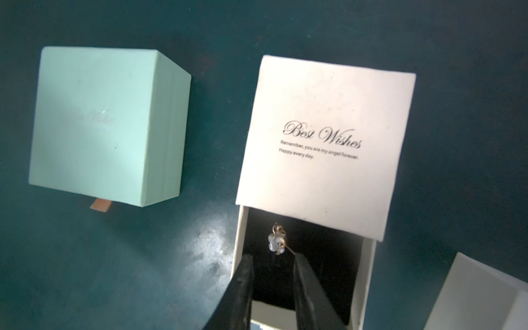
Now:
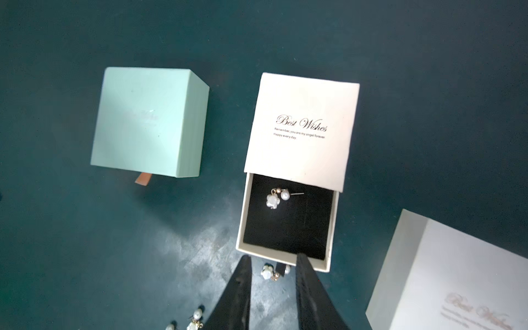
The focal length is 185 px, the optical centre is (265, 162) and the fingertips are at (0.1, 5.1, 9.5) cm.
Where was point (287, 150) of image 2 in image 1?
[299, 175]
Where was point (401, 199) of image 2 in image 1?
[456, 239]
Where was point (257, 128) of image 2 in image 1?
[255, 139]
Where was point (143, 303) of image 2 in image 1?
out of view
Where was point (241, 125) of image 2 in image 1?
[233, 129]
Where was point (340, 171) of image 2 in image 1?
[380, 210]
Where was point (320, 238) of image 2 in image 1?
[343, 294]
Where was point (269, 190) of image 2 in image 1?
[272, 229]
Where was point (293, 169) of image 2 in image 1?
[308, 203]
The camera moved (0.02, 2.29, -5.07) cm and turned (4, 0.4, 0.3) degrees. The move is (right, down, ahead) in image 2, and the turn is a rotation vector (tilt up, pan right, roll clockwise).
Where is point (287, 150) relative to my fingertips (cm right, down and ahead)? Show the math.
Match in image 1: (299, 175)
Lens distortion: small
With the camera's turn undone = (299, 175) rotated by (-4, -0.4, -0.3) degrees = (298, 188)
Shift in y = 188 - 150 = 38 px
Pixels from centre = 188 - 162 = 26 px
Depth = (focal length * move down - pixels from centre * move ahead) / shift = (185 * 2.29 - 26 * (-5.07)) / 38 = (423.65 - (-131.82)) / 38 = 555.47 / 38 = 14.6 cm
Right of the camera = (x - centre x) * depth / focal length = (287 - 265) * 14.6 / 185 = 1.7 cm
Down from the camera = (y - centre y) * depth / focal length = (150 - 162) * 14.6 / 185 = -0.9 cm
Offset = (right, down, depth) - fingertips = (1.7, -0.9, 14.6) - (0.1, 5.1, 9.5) = (1.6, -6.0, 5.1) cm
If I closed now, would that point be between the fingertips? no
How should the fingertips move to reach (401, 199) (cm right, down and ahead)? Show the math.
Match in image 1: (456, 239)
Lens distortion: small
With the camera's turn undone = (456, 239) rotated by (-4, -0.4, -0.3) degrees = (460, 253)
Shift in x = 460 - 401 = 59 px
Pixels from centre = 460 - 265 = 195 px
Depth = (focal length * move right - pixels from centre * move ahead) / shift = (185 * 0.02 - 195 * (-5.07)) / 59 = (3.7 - (-988.65)) / 59 = 992.35 / 59 = 16.8 cm
Right of the camera: about 12.3 cm
Down from the camera: about 3.1 cm
Offset = (right, down, depth) - fingertips = (12.3, 3.1, 16.8) - (0.1, 5.1, 9.5) = (12.2, -2.0, 7.3) cm
If I closed now, would that point be between the fingertips? no
